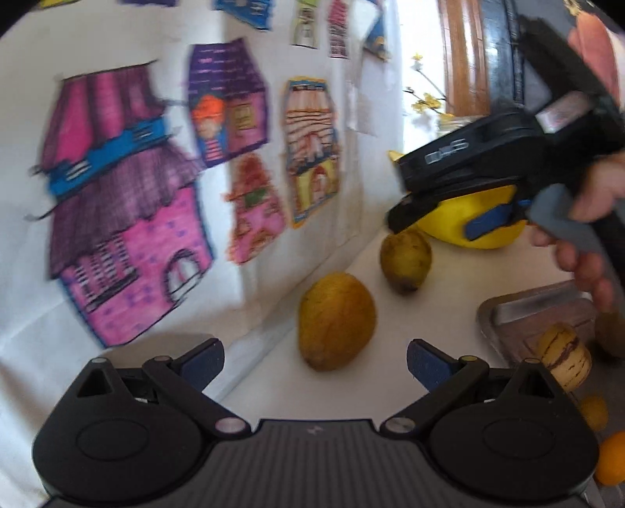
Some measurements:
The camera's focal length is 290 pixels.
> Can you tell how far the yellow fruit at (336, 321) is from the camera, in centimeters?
17.6 centimeters
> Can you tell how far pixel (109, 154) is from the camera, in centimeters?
8.2 centimeters
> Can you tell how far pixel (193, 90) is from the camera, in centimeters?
10.3 centimeters
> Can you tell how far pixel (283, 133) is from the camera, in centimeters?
16.4 centimeters
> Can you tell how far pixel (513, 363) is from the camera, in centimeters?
16.2 centimeters
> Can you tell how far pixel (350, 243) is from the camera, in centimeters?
30.8 centimeters
